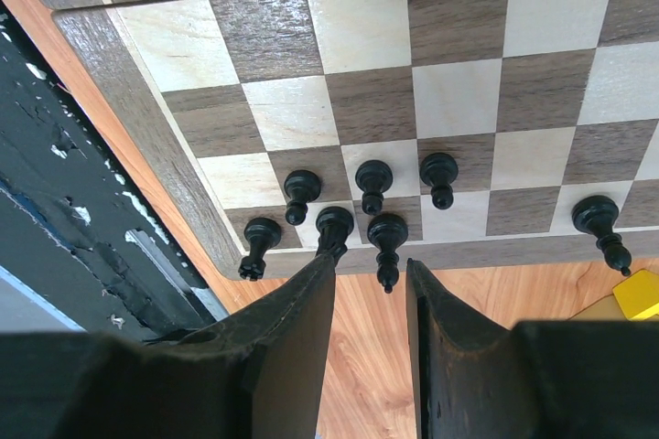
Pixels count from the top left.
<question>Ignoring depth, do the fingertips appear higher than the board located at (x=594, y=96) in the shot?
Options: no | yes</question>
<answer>no</answer>
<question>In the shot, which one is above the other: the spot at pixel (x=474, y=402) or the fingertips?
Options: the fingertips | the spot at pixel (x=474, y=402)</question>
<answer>the fingertips</answer>
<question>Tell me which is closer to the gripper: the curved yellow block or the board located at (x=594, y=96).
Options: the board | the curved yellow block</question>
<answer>the board</answer>
